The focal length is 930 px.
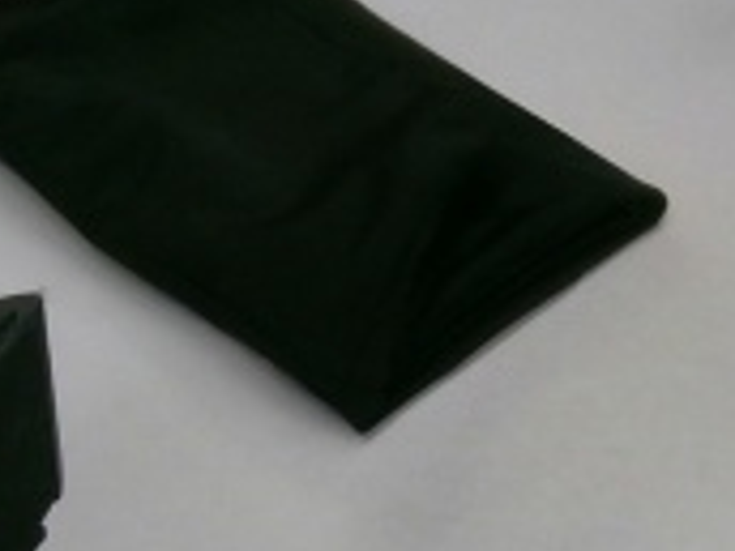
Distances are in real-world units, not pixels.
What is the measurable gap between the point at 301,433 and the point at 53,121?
0.129 meters

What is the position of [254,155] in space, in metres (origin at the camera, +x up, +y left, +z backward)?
(0.035, 0.033, -0.271)

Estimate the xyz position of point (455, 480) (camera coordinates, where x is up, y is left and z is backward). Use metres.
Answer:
(-0.048, -0.021, -0.219)

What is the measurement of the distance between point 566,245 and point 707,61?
12.8 cm

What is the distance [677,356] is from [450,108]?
0.099m

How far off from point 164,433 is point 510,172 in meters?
0.125

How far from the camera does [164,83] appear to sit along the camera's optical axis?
0.299 m

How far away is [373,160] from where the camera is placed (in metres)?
0.259

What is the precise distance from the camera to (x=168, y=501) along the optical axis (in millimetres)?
217

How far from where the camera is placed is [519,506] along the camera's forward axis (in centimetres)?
21.4

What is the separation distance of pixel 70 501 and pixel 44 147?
0.116m

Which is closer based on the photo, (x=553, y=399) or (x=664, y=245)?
(x=553, y=399)

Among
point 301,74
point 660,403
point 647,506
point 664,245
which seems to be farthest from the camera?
point 301,74

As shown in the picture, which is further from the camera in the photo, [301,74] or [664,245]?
[301,74]

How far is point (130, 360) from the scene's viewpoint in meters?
0.247

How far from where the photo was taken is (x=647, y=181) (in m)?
0.294

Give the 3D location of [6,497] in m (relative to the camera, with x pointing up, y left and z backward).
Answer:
(-0.020, 0.032, -0.081)

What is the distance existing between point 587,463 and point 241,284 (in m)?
0.098

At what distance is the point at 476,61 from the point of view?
1.131 feet

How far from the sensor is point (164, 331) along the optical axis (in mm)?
254

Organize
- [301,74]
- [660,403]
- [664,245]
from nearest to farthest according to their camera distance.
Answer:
1. [660,403]
2. [664,245]
3. [301,74]

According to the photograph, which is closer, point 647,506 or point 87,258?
point 647,506

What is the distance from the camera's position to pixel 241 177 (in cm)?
26.3
